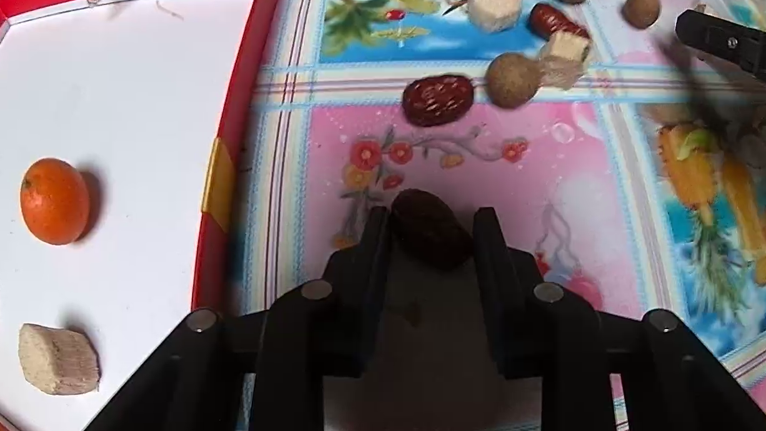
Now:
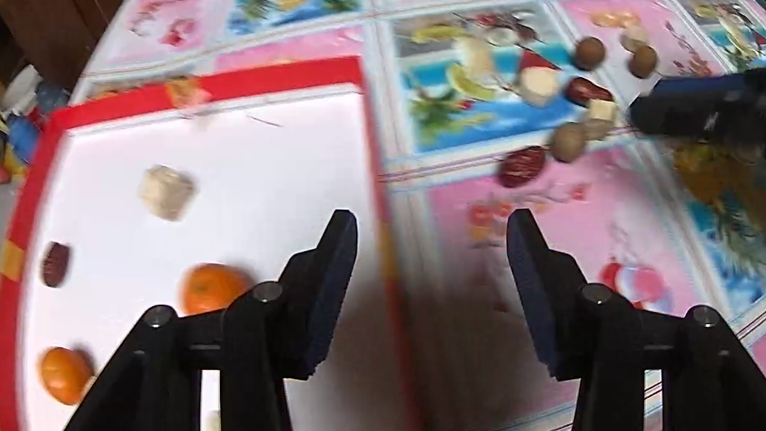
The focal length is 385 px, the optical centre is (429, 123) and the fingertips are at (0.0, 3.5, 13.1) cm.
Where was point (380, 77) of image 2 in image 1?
out of view
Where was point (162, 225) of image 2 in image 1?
[48, 117]
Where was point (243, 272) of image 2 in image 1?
[91, 177]
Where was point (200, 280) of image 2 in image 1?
[31, 174]
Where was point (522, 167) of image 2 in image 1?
[432, 97]
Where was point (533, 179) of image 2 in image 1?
[451, 119]
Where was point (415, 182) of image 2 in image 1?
[300, 98]
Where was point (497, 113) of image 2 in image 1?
[431, 31]
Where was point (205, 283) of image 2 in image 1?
[32, 178]
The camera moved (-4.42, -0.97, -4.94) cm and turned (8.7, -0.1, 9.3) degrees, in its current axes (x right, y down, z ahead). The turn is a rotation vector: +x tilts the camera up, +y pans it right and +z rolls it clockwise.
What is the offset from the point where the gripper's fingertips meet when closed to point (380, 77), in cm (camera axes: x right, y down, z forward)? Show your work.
Match in image 1: out of view, so can't triangulate
Depth by eye ≈ 24.7 cm
Right of the camera = (x - centre x) * depth / focal length = (380 - 429) * 24.7 / 385 = -3.1 cm
Down from the camera = (y - centre y) * depth / focal length = (77 - 123) * 24.7 / 385 = -3.0 cm
From the fingertips = (right, down, depth) - fingertips = (-3.1, -3.0, 24.7) - (0.0, 3.5, 13.1) = (-3.1, -6.5, 11.6) cm
Between the fingers? no
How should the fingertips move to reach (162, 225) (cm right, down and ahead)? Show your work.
Match in image 1: (48, 117)
Lens distortion: too large to triangulate
Depth by eye ≈ 16.9 cm
Right of the camera ≈ -14.7 cm
Down from the camera ≈ 5.6 cm
From the fingertips = (right, down, depth) - fingertips = (-14.7, 5.6, 16.9) - (0.0, 3.5, 13.1) = (-14.7, 2.1, 3.8) cm
Between the fingers? no
